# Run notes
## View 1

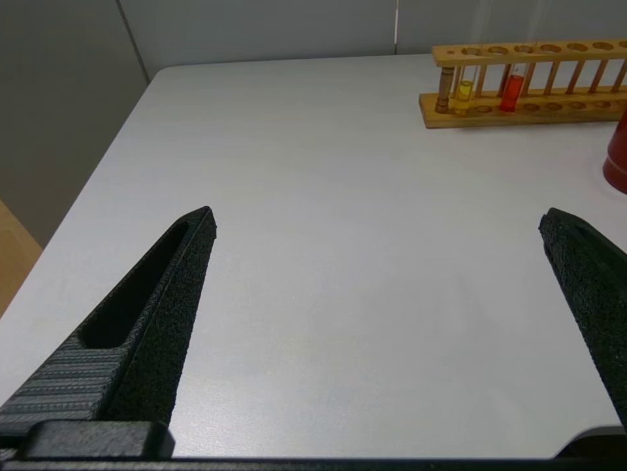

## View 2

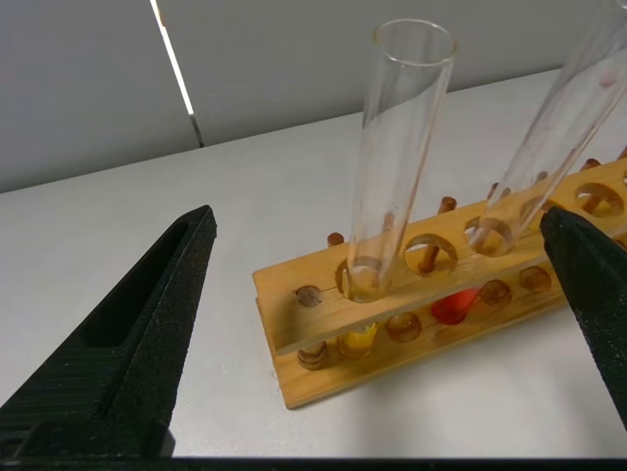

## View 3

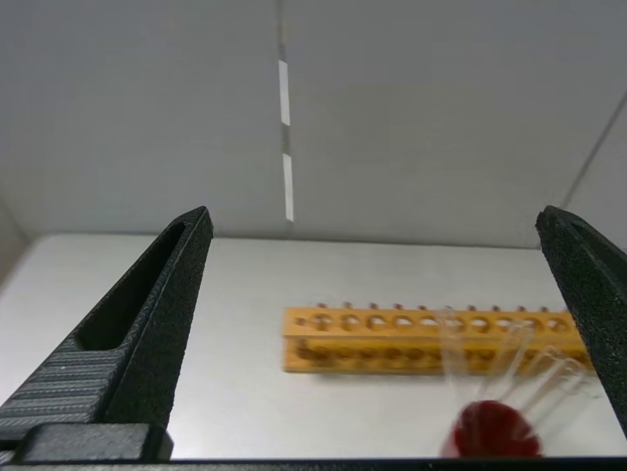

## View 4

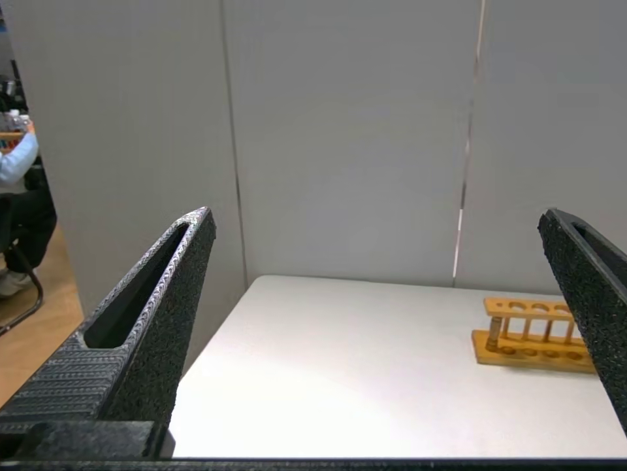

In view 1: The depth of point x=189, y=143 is 52.2 centimetres.
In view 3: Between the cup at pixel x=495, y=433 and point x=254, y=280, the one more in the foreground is the cup at pixel x=495, y=433.
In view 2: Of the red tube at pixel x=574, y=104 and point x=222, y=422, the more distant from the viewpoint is point x=222, y=422.
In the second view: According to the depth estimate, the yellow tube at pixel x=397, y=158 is 10.8 centimetres from the camera.
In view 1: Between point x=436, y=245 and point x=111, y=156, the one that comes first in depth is point x=436, y=245.
